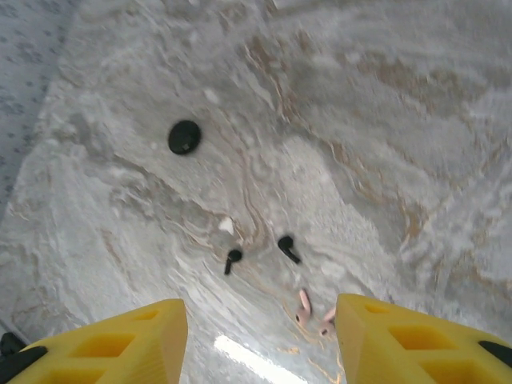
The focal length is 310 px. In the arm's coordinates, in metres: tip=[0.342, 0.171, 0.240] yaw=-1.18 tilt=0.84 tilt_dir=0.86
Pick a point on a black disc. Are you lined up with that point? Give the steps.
Black disc: pixel (185, 137)
Spot straight below the gripper: (370, 287)
Gap right in the picture ≈ -0.207 m
Gap up in the picture ≈ 0.186 m
Picture right, in the arm's axes = (cos(yaw), sin(yaw)) = (cos(-1.18), sin(-1.18)) = (0.381, -0.925)
Picture up, in the arm's axes = (-sin(yaw), cos(yaw)) = (0.925, 0.381)
Move = gap right × picture right + gap up × picture up = -0.207 × (0.381, -0.925) + 0.186 × (0.925, 0.381) = (0.093, 0.262) m
Goal = tip + move = (0.342, 0.171) + (0.093, 0.262) = (0.435, 0.433) m
Length of the move = √(0.093² + 0.262²) = 0.278 m
Lined up (within 0.02 m)? 0.278 ≥ 0.02, so no
